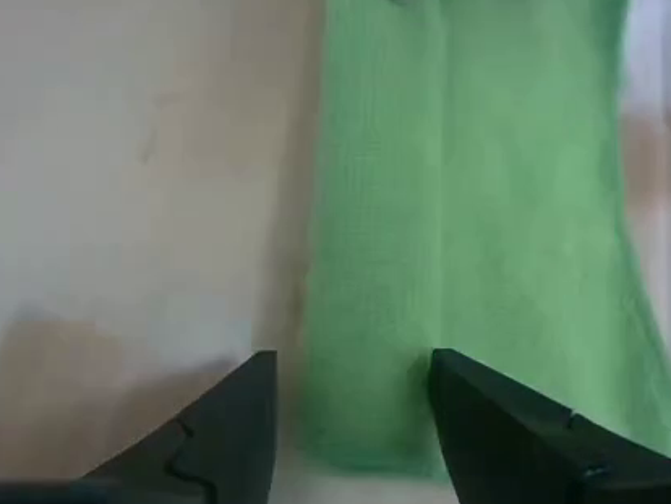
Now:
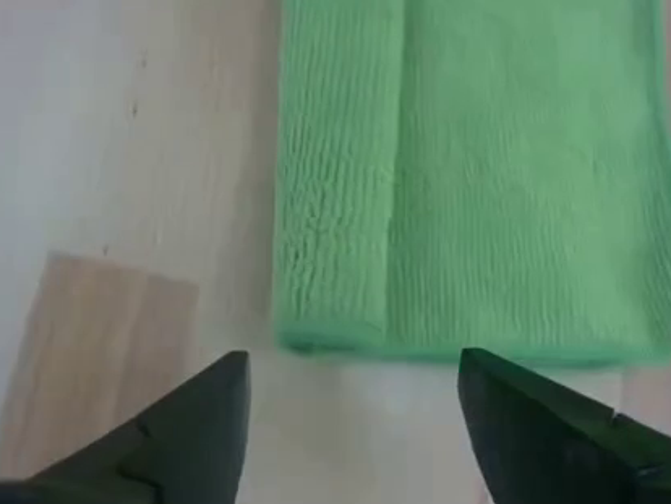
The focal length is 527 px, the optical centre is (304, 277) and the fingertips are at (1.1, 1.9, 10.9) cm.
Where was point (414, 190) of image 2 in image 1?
[448, 291]
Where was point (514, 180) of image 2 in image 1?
[523, 290]
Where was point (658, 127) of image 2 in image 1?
[624, 254]
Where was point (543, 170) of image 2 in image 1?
[544, 285]
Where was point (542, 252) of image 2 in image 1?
[547, 364]
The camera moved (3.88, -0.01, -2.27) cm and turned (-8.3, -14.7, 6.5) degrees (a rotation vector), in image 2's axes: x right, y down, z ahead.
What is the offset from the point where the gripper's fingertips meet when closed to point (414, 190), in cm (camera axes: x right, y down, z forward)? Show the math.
Same point in image 1: (448, 291)
Lens distortion: small
Corrected for the turn = (448, 291) rotated by (8.3, 14.7, -6.5) degrees = (606, 184)
Parallax in x = 606 - 414 = 192 px
Pixels from centre = 606 - 304 = 302 px
Depth = (focal length * move right - pixels from centre * move ahead) / parallax = (527 * 3.88 - 302 * (-2.27)) / 192 = (2044.76 - (-685.54)) / 192 = 2730.3 / 192 = 14.2 cm
Right of the camera = (x - centre x) * depth / focal length = (414 - 304) * 14.2 / 527 = 3.0 cm
Down from the camera = (y - centre y) * depth / focal length = (190 - 277) * 14.2 / 527 = -2.3 cm
Offset = (right, down, depth) - fingertips = (3.0, -2.3, 14.2) - (1.1, 1.9, 10.9) = (1.9, -4.2, 3.3) cm
If I closed now, would that point be between the fingertips? no
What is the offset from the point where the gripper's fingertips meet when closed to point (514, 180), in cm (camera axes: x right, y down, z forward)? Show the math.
Same point in image 1: (523, 290)
Lens distortion: small
Corrected for the turn = (523, 290) rotated by (8.3, 14.7, -6.5) degrees = (704, 171)
Parallax in x = 704 - 514 = 190 px
Pixels from centre = 704 - 304 = 400 px
Depth = (focal length * move right - pixels from centre * move ahead) / parallax = (527 * 3.88 - 400 * (-2.27)) / 190 = (2044.76 - (-908)) / 190 = 2952.76 / 190 = 15.5 cm
Right of the camera = (x - centre x) * depth / focal length = (514 - 304) * 15.5 / 527 = 6.2 cm
Down from the camera = (y - centre y) * depth / focal length = (180 - 277) * 15.5 / 527 = -2.9 cm
Offset = (right, down, depth) - fingertips = (6.2, -2.9, 15.5) - (1.1, 1.9, 10.9) = (5.1, -4.8, 4.6) cm
If I closed now, would that point be between the fingertips? no
